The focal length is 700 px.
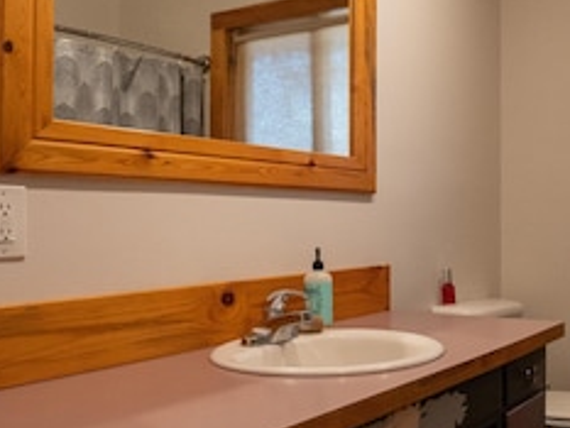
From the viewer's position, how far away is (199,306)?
61.2 inches

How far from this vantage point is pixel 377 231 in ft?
6.88

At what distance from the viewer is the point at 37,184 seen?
135cm

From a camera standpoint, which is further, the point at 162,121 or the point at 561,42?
the point at 561,42

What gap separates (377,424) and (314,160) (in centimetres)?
87

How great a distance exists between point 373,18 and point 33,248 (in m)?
1.18

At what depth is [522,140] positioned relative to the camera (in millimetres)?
2692

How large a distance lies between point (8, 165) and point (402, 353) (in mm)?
840

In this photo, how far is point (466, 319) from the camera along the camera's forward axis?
187 cm

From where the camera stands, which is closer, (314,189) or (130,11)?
(130,11)

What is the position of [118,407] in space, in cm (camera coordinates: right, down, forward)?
(-23, 28, 110)

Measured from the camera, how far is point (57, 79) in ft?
4.49

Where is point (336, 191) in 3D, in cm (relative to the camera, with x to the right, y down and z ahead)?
(15, -6, 196)

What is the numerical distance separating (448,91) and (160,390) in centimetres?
163

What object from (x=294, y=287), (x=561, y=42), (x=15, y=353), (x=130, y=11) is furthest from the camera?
(x=561, y=42)

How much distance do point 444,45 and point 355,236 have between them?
85cm

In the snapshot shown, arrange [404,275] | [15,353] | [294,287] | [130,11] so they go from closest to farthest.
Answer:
1. [15,353]
2. [130,11]
3. [294,287]
4. [404,275]

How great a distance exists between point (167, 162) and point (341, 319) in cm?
67

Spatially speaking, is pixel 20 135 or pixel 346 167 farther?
pixel 346 167

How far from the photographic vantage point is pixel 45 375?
1303 millimetres

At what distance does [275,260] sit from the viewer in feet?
5.83

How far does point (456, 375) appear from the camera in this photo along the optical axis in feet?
4.20

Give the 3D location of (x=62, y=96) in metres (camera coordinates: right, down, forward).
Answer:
(-0.37, -0.21, 1.38)
